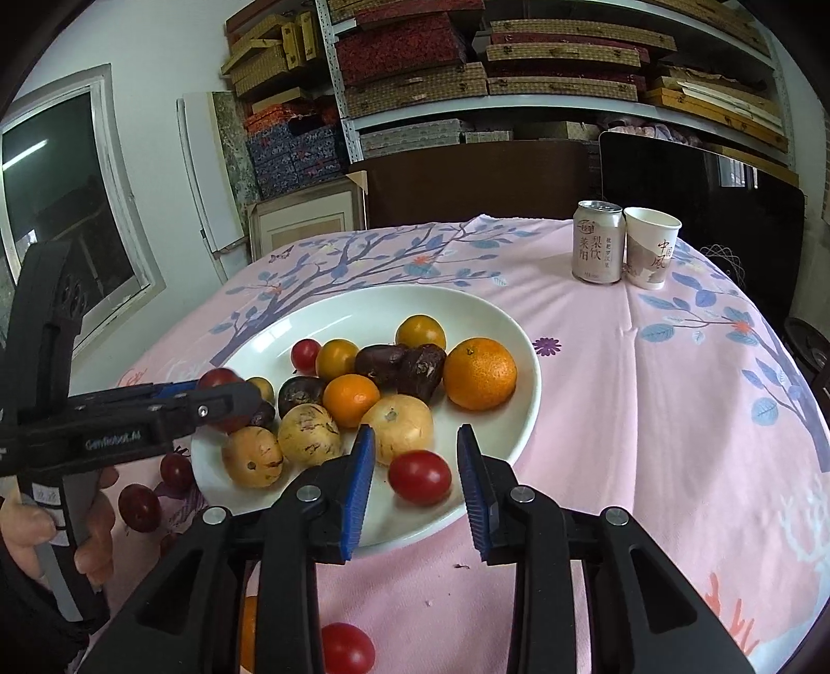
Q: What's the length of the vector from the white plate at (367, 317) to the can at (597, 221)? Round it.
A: 11 inches
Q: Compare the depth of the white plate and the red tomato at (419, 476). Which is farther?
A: The white plate
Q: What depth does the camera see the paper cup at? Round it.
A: 10 inches
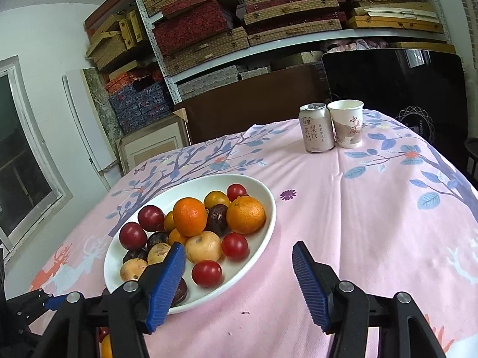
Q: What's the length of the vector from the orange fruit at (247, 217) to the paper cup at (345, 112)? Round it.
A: 10 inches
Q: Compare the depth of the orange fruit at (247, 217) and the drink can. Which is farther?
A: The drink can
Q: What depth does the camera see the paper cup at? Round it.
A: 13 inches
